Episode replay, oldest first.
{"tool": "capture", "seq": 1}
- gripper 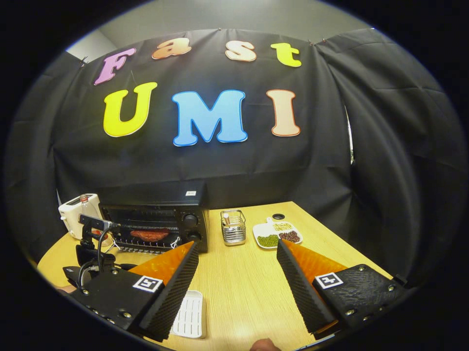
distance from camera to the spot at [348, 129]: 664 mm
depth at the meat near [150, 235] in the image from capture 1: 394 mm
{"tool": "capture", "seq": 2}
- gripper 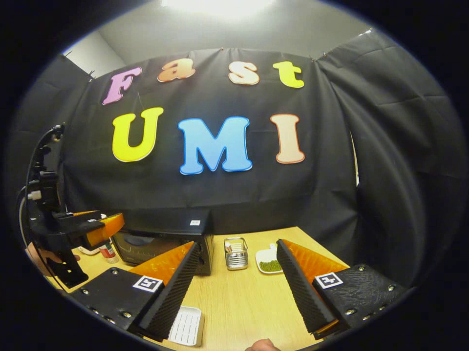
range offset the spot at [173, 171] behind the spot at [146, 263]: 613 mm
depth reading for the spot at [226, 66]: 720 mm
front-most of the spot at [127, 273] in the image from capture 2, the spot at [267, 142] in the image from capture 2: the spot at [127, 273] in the image from capture 2
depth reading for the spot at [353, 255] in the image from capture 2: 618 mm
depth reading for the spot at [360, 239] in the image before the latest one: 601 mm
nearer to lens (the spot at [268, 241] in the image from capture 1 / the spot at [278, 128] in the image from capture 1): the spot at [268, 241] in the image from capture 1
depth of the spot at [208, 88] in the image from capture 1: 628 mm
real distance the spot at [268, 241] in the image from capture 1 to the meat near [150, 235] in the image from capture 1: 367 mm
